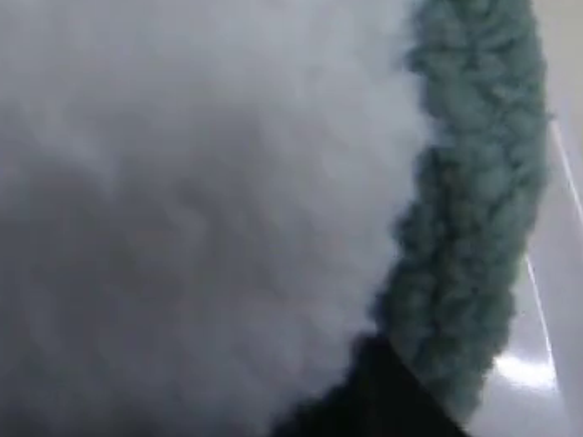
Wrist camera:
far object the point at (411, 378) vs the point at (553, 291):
point at (553, 291)
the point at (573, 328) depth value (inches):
9.5
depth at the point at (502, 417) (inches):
9.4
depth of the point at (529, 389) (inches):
9.4
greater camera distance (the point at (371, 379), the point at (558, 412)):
point at (558, 412)
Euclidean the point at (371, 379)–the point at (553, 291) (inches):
6.3
